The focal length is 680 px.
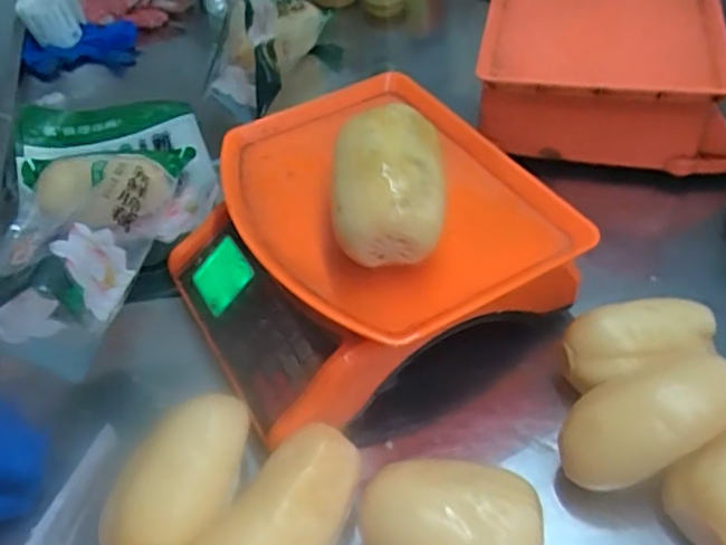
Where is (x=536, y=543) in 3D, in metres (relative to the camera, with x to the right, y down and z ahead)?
(0.106, 0.165, 0.411)

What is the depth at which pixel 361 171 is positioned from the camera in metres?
0.475

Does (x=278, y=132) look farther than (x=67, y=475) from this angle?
Yes

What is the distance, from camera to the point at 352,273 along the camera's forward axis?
503mm

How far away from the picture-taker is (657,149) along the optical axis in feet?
2.268

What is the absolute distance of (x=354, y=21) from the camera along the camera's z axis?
1035mm

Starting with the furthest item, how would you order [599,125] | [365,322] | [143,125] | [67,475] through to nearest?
[143,125], [599,125], [67,475], [365,322]

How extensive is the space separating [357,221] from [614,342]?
21.5cm

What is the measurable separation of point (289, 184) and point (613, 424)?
318 millimetres

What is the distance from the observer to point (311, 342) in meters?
0.512

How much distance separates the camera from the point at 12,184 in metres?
0.788

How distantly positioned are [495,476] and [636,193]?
41.8 centimetres

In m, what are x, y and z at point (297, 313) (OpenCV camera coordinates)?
(-0.051, 0.032, 0.529)

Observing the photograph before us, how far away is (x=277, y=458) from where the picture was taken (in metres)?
0.451

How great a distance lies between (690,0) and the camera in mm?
738

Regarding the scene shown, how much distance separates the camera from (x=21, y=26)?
3.237ft

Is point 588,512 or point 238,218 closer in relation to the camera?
point 588,512

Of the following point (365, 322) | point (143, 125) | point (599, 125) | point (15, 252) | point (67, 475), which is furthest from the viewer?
point (143, 125)

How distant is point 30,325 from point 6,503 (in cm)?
16.3

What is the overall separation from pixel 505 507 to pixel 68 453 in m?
0.344

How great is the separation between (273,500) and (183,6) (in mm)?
905

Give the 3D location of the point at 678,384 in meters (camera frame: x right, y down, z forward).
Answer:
(0.209, 0.074, 0.448)

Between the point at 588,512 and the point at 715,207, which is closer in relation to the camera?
the point at 588,512
